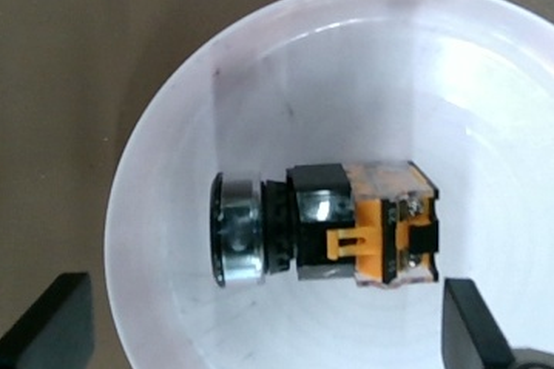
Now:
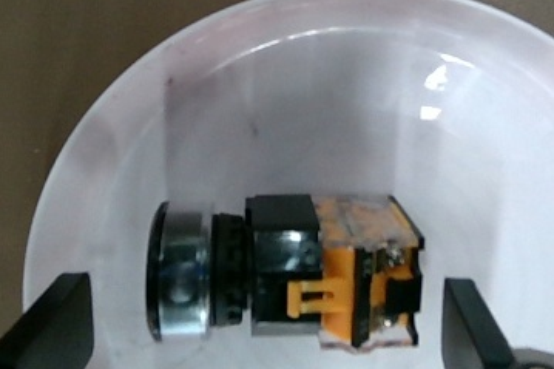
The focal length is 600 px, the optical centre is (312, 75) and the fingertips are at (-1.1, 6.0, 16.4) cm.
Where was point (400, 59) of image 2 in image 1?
[412, 43]
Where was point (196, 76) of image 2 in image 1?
[239, 67]
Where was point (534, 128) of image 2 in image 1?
[531, 97]
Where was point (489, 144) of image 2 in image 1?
[493, 112]
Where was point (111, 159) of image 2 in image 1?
[171, 141]
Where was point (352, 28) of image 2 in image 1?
[369, 19]
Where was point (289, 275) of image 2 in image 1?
[327, 225]
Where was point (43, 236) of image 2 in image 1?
[119, 209]
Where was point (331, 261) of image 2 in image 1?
[361, 212]
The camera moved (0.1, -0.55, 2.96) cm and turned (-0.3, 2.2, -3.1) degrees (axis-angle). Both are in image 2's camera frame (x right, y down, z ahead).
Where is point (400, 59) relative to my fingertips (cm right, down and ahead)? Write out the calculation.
Match in image 1: (412, 43)
Lens distortion: small
Corrected for the turn = (412, 43) rotated by (0.3, -2.2, 3.1) degrees = (390, 45)
Disparity in y = 45 − 59 = -14 px
Pixels from centre = 45 − 75 = -30 px
Depth = (focal length × move down − pixels from centre × move ahead) / disparity = (600 × (-0.55) − (-30) × 2.96) / (-14) = (-330 − (-88.8)) / (-14) = -241.2 / (-14) = 17.2 cm
Right of the camera = (x − centre x) × depth / focal length = (400 − 312) × 17.2 / 600 = 2.5 cm
Down from the camera = (y − centre y) × depth / focal length = (59 − 75) × 17.2 / 600 = -0.5 cm
Offset = (right, down, depth) − fingertips = (2.5, -0.5, 17.2) − (-1.1, 6.0, 16.4) = (3.6, -6.5, 0.8) cm
Between the fingers? no
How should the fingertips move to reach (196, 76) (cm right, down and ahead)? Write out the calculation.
Match in image 1: (239, 67)
Lens distortion: small
Corrected for the turn = (239, 67) rotated by (0.3, -2.2, 3.1) degrees = (216, 59)
Disparity in x = 216 − 196 = 20 px
Pixels from centre = 216 − 312 = -96 px
Depth = (focal length × move right − pixels from centre × move ahead) / disparity = (600 × 0.1 − (-96) × 2.96) / 20 = (60 − (-284.16)) / 20 = 344.16 / 20 = 17.2 cm
Right of the camera = (x − centre x) × depth / focal length = (196 − 312) × 17.2 / 600 = -3.3 cm
Down from the camera = (y − centre y) × depth / focal length = (76 − 75) × 17.2 / 600 = 0.0 cm
Offset = (right, down, depth) − fingertips = (-3.3, 0.0, 17.2) − (-1.1, 6.0, 16.4) = (-2.2, -6.0, 0.8) cm
Between the fingers? no
